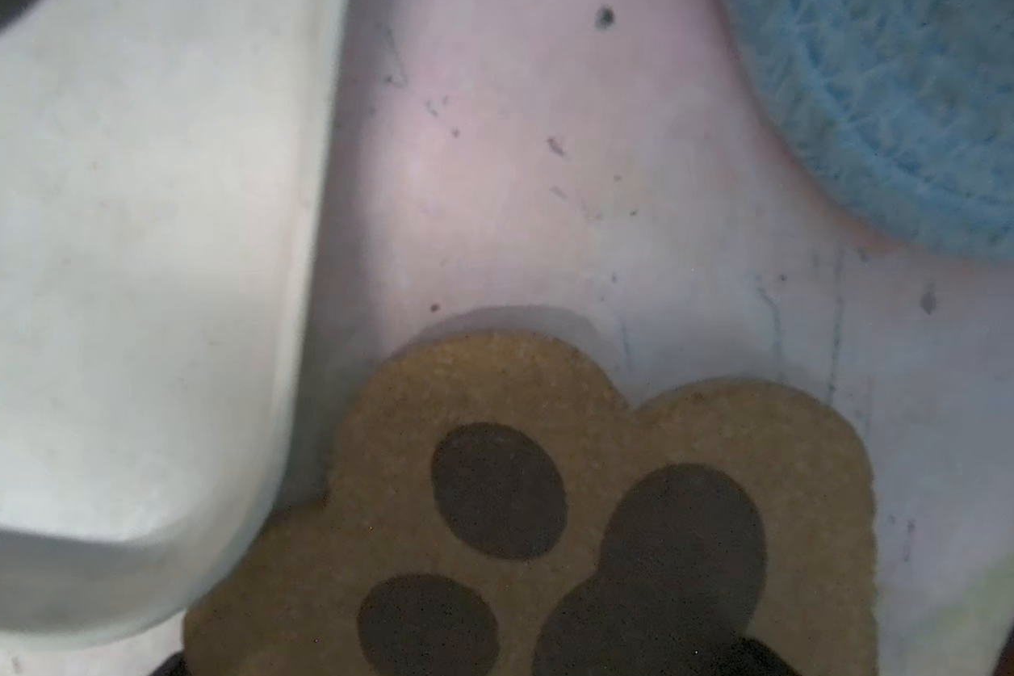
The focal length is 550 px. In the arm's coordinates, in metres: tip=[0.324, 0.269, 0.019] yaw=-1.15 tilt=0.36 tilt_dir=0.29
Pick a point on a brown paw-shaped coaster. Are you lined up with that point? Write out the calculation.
Brown paw-shaped coaster: pixel (458, 640)
Where the gripper would land: (453, 673)
Gap right in the picture: about 0.001 m
Gap up in the picture: about 0.007 m
Picture right, in the arm's axes = (cos(yaw), sin(yaw)) = (cos(-1.15), sin(-1.15)) = (0.408, -0.913)
Picture up, in the arm's axes = (-sin(yaw), cos(yaw)) = (0.913, 0.408)
Move = gap right * picture right + gap up * picture up = 0.001 * (0.408, -0.913) + 0.007 * (0.913, 0.408) = (0.007, 0.002) m
Goal = tip + move = (0.324, 0.269) + (0.007, 0.002) = (0.331, 0.271) m
Length of the move = sqrt(0.007^2 + 0.002^2) = 0.007 m
Lined up (within 0.02 m)? 0.007 < 0.02, so yes
